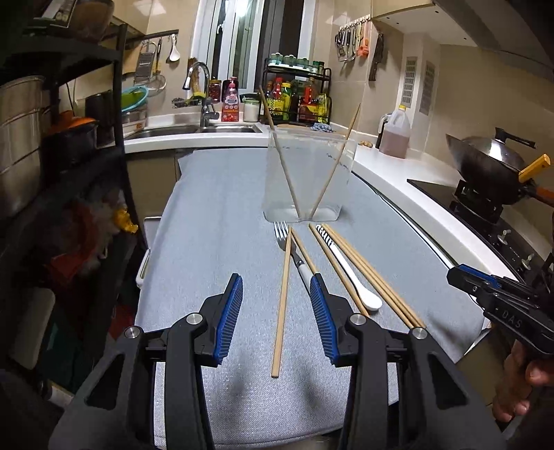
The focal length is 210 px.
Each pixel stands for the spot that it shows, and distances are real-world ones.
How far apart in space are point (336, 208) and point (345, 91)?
938 mm

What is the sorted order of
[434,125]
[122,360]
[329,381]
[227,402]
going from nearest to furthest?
[122,360] < [227,402] < [329,381] < [434,125]

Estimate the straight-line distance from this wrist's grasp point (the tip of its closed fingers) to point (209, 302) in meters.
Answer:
0.050

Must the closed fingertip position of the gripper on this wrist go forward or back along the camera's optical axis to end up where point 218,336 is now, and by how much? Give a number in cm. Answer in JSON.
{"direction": "back", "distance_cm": 6.0}

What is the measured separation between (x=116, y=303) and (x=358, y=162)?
925 millimetres

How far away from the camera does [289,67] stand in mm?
960

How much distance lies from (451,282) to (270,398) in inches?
7.93

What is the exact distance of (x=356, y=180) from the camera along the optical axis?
1.920 ft

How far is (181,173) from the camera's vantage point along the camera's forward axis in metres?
0.760

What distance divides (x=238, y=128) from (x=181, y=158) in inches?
18.97

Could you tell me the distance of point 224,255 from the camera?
0.934ft

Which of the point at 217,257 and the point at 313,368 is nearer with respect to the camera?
the point at 313,368

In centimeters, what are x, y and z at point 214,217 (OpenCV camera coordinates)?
(-11.0, -1.3, 36.2)

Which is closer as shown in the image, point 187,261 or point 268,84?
point 187,261

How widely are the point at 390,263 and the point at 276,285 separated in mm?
188

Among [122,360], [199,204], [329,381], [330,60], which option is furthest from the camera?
[330,60]

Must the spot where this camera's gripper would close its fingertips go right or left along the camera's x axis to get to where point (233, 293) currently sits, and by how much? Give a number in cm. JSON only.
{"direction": "left", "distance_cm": 2.2}

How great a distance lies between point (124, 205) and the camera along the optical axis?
72.5 cm

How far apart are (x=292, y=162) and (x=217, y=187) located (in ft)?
0.716

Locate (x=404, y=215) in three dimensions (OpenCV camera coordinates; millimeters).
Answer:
(295, -21, 430)

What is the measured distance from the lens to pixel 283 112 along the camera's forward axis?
3.625ft

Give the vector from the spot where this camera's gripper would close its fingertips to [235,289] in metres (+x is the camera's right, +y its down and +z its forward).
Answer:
(-0.021, -0.001, -0.025)

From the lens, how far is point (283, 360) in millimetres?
170

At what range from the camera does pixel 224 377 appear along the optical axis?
148 millimetres

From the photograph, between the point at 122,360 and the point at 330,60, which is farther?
the point at 330,60

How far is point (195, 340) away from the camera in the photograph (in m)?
0.067

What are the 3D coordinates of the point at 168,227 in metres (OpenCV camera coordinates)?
(-0.184, 0.004, 0.325)
